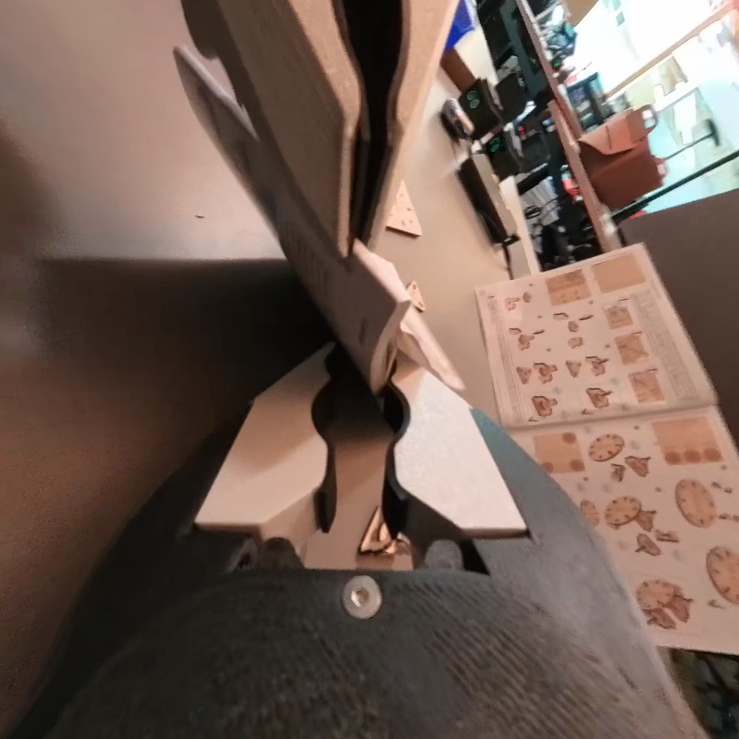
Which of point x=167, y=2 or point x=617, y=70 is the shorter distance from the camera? Point x=167, y=2.
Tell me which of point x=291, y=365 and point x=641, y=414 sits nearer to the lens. Point x=291, y=365.
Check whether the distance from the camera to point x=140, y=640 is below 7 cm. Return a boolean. True
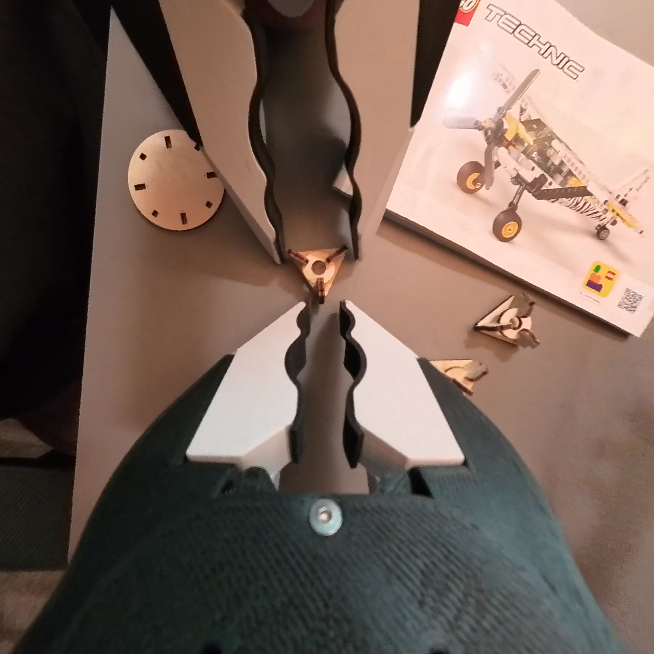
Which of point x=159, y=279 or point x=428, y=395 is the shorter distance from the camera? Point x=428, y=395.
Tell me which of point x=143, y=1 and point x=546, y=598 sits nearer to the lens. Point x=546, y=598.
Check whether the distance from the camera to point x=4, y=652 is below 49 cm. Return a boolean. False
